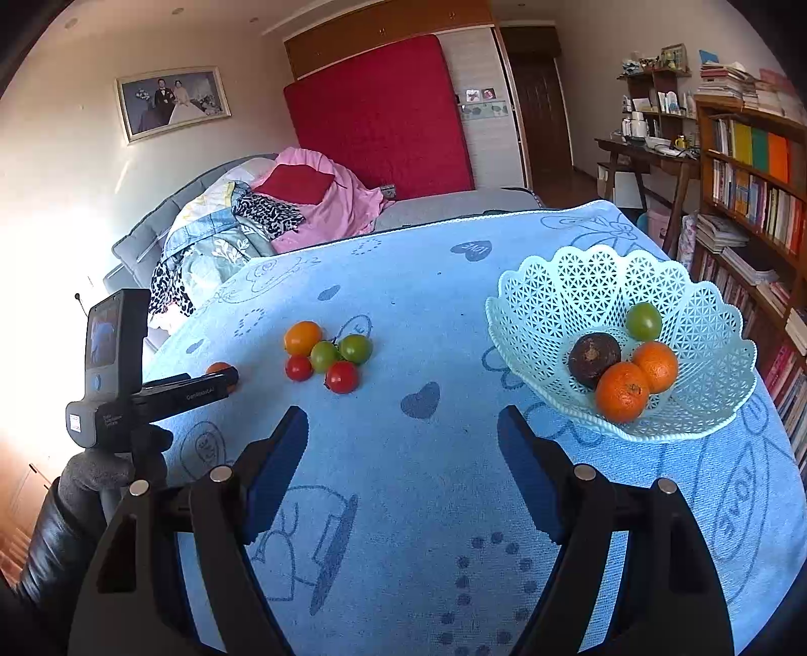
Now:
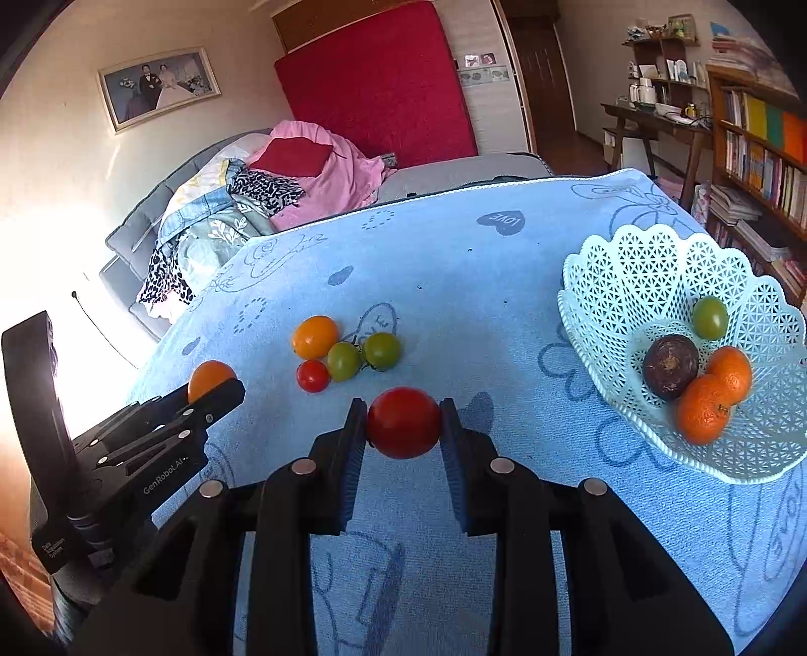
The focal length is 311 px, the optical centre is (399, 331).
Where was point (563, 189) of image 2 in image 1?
[533, 221]
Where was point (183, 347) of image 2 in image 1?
[187, 347]
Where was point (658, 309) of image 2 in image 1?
[597, 318]
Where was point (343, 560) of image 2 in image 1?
[307, 509]
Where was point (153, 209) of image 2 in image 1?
[159, 223]
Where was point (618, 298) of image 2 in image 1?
[556, 308]
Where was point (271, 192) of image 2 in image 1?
[273, 217]
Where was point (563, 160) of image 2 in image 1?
[560, 196]
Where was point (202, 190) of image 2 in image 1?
[208, 209]
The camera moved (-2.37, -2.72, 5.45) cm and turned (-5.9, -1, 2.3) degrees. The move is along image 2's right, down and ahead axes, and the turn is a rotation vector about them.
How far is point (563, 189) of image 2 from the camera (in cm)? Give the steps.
In image 1: (533, 221)
Lens distortion: too large to triangulate
Depth by eye ~ 39.2 cm
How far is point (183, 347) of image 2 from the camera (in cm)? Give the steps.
In image 1: (187, 347)
Lens distortion: too large to triangulate
Depth by eye ~ 36.9 cm
